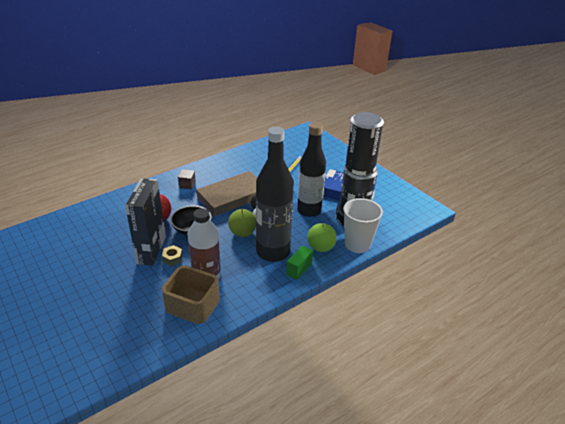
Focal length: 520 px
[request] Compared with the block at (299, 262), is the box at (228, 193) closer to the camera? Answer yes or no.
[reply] No
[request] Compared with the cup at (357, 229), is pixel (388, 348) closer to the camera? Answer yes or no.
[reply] No
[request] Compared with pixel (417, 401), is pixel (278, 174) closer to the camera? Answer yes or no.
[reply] Yes
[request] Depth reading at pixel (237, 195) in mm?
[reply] 1279 mm
